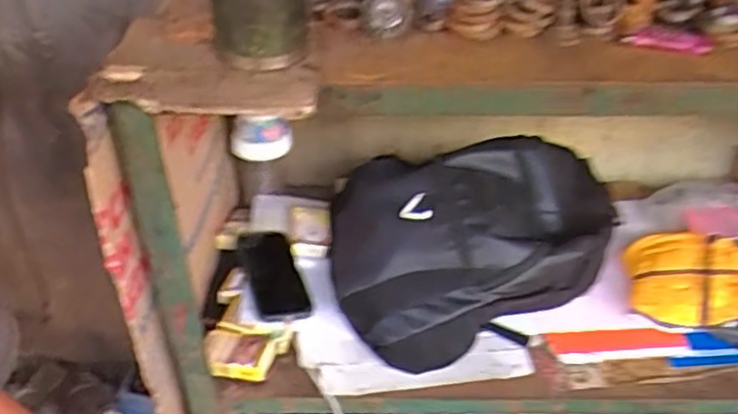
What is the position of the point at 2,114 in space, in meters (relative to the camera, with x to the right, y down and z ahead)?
(-0.657, -0.165, 1.199)

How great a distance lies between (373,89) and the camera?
57.1 centimetres

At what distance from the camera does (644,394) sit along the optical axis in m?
0.85

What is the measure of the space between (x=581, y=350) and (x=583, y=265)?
12.8 centimetres

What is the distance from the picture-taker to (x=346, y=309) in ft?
2.88

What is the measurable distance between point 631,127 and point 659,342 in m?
0.47

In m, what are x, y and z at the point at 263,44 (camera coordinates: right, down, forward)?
(-0.090, -0.139, 0.572)

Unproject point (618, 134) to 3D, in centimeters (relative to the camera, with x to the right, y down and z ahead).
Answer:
(46.6, -13.5, 125.0)

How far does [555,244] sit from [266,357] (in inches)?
15.54

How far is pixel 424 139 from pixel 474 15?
522mm

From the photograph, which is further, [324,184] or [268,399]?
[324,184]

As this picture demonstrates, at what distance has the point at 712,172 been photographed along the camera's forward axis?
4.339 feet

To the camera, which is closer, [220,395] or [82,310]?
[220,395]

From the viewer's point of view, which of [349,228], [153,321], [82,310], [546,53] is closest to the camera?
[546,53]

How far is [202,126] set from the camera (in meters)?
0.93

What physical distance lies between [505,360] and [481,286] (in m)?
0.13

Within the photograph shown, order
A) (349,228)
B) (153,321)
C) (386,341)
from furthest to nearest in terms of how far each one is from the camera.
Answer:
(349,228), (386,341), (153,321)

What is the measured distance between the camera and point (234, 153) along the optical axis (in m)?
1.05

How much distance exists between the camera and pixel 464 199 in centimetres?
85.5

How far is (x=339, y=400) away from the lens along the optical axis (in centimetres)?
83.3

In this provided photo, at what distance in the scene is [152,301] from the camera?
752 millimetres

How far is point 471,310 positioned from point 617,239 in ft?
1.22

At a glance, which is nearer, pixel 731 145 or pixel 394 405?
pixel 394 405
